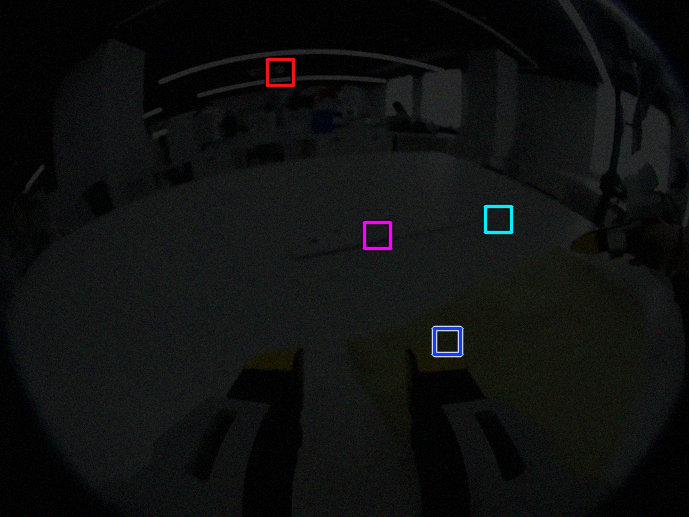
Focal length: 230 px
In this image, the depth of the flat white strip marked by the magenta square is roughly 29.0 cm.
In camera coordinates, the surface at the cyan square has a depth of 34.7 cm.
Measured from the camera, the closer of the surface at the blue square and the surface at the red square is the surface at the blue square.
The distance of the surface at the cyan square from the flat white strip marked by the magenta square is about 23.7 cm.
